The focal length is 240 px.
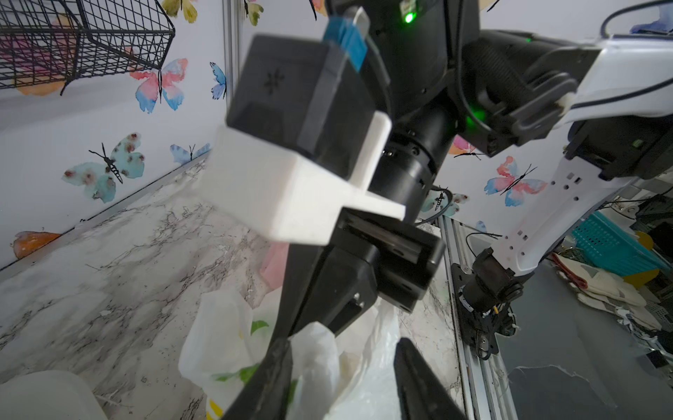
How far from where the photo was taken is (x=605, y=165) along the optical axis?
297 millimetres

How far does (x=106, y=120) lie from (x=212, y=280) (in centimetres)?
33.6

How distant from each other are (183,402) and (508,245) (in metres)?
0.543

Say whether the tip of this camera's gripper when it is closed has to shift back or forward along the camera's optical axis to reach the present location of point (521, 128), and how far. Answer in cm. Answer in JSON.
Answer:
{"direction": "forward", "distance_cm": 4.0}

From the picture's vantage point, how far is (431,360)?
1.389ft

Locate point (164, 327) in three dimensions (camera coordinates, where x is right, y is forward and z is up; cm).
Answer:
(-25.9, 34.7, -15.7)

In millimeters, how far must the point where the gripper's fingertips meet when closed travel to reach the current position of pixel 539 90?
167

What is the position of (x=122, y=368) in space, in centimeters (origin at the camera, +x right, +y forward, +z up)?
(-28.1, 30.2, -18.6)

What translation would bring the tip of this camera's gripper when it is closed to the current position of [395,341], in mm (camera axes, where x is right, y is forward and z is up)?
(28, 22, -9)

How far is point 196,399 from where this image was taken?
300mm

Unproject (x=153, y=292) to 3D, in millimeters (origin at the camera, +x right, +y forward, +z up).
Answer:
(-299, 378, -118)

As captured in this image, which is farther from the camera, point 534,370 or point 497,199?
point 497,199

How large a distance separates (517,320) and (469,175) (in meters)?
0.372

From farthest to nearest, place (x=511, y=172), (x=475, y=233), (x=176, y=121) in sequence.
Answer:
(x=475, y=233) > (x=511, y=172) > (x=176, y=121)

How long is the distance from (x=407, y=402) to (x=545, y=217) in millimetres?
415

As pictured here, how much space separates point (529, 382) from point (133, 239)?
778 mm

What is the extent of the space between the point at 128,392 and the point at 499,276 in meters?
0.583

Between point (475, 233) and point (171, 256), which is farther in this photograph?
point (475, 233)

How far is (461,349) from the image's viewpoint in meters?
0.454

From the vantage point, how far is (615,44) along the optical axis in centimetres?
16.8

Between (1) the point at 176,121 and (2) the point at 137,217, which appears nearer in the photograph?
(2) the point at 137,217

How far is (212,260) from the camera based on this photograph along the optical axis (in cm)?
44.7

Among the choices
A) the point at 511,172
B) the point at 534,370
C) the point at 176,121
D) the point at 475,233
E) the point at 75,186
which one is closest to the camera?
the point at 75,186

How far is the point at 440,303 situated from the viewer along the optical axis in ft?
1.713

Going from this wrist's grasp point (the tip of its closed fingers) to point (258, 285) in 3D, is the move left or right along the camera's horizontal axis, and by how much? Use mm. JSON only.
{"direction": "left", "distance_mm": 150}

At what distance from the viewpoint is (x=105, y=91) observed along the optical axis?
412 millimetres

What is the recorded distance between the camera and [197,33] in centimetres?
54.7
